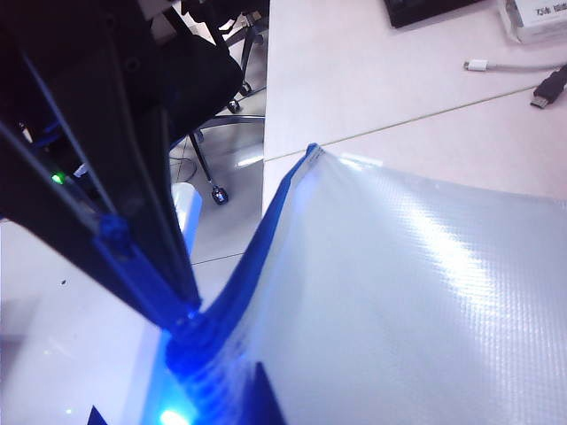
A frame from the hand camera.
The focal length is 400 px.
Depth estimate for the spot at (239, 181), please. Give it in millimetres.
Approximately 1745 millimetres
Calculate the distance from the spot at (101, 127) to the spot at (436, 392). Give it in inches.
Approximately 10.4 inches
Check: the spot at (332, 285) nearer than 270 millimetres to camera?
No
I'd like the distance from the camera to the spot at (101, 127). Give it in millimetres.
Approximately 86 millimetres
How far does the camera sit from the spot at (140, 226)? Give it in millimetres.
Approximately 80 millimetres
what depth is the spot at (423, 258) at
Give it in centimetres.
Approximately 33.1 centimetres
